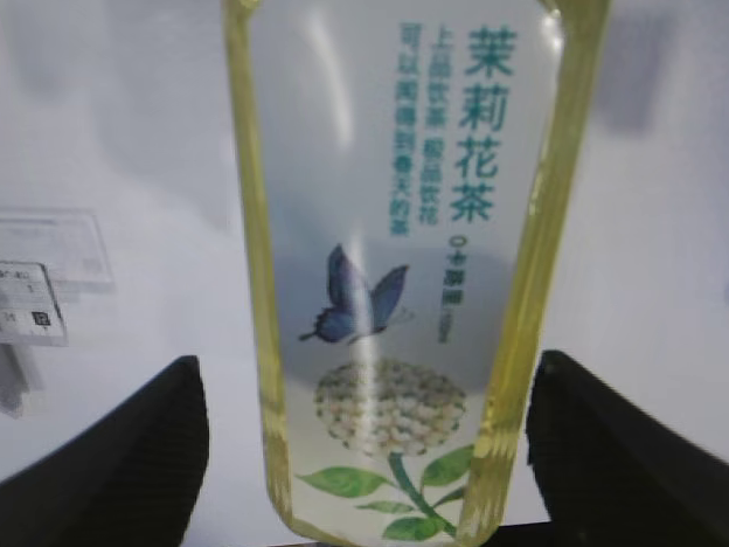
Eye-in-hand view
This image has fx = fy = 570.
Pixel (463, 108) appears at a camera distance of 3 inches.
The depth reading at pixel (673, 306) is 6 inches.
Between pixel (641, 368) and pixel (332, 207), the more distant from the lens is pixel (641, 368).
